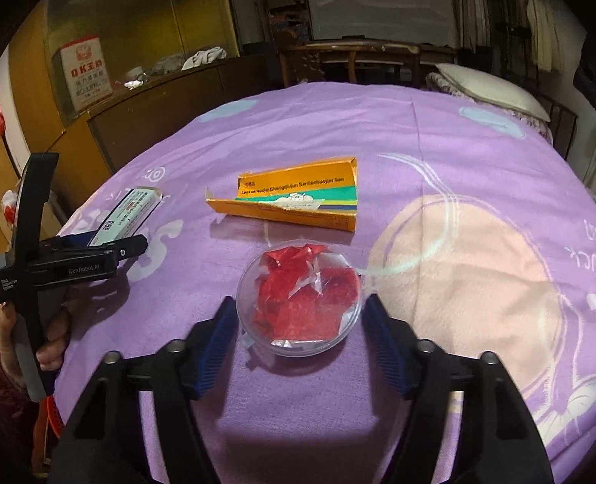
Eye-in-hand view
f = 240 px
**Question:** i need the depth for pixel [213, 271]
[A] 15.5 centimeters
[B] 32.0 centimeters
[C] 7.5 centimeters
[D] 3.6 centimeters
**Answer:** A

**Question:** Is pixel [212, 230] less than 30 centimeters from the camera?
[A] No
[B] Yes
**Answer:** B

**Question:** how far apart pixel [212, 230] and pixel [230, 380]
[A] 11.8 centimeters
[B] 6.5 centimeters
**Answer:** A

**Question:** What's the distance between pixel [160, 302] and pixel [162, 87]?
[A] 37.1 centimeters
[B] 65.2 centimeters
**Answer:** B

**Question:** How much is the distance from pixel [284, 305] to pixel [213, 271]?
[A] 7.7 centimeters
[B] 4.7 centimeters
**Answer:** A

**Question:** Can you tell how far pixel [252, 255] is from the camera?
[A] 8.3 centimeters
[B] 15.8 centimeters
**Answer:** B

